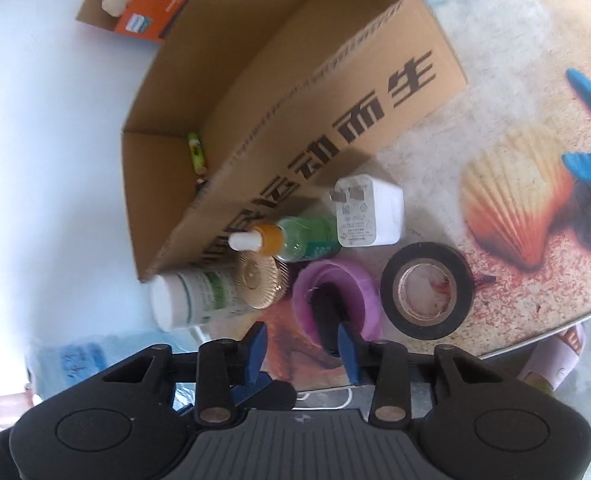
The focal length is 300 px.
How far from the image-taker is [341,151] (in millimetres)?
184

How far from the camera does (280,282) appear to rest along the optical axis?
22.8 cm

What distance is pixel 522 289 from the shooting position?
0.14m

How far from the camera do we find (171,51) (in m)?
0.25

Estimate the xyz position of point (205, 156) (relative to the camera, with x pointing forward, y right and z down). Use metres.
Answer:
(0.370, -0.119, -0.111)

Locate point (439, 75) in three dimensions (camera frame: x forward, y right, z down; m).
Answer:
(0.136, 0.080, -0.095)

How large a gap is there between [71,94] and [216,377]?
1.19 meters

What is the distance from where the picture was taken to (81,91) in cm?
78.7

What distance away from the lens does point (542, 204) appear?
132 mm

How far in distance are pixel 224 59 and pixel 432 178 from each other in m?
0.26

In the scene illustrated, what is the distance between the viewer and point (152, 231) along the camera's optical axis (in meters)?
0.29

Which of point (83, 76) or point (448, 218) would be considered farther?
point (83, 76)

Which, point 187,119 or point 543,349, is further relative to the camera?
point 187,119

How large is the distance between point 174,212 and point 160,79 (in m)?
0.16

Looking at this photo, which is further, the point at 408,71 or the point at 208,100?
the point at 208,100

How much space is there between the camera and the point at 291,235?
0.635ft

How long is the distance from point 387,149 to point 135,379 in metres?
0.20

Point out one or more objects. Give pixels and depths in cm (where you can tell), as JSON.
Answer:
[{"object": "black tape roll", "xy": [426, 290], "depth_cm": 18.6}, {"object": "table", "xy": [546, 284], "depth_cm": 13.0}, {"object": "orange carton", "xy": [144, 12]}, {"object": "white charger plug", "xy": [366, 212], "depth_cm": 16.8}]
